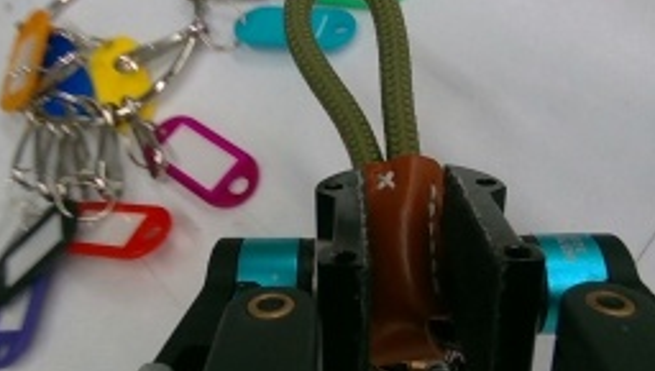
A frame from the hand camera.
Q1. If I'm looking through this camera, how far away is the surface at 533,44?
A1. The surface at 533,44 is at a depth of 18.7 centimetres.

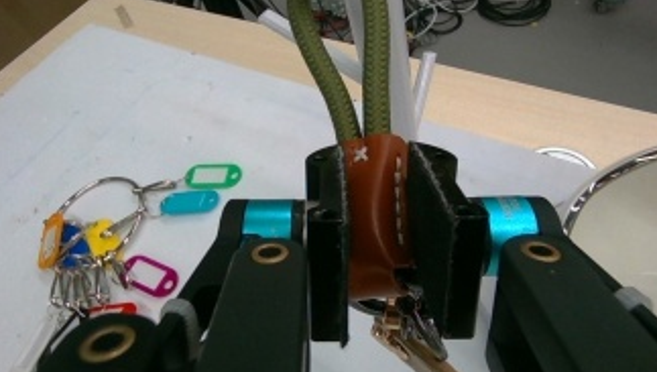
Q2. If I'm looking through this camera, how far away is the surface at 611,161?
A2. The surface at 611,161 is at a depth of 30.8 centimetres.

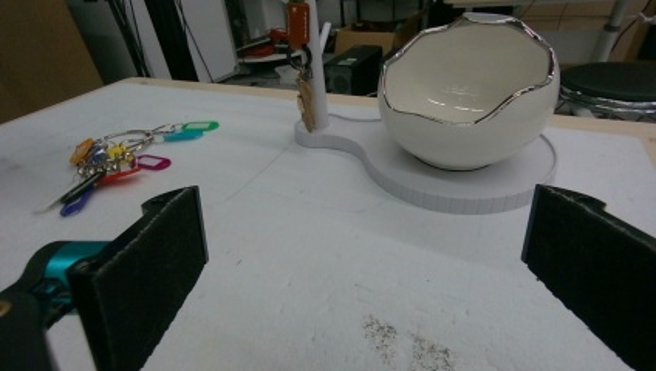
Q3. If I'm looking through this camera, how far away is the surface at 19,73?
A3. The surface at 19,73 is at a depth of 148.1 centimetres.

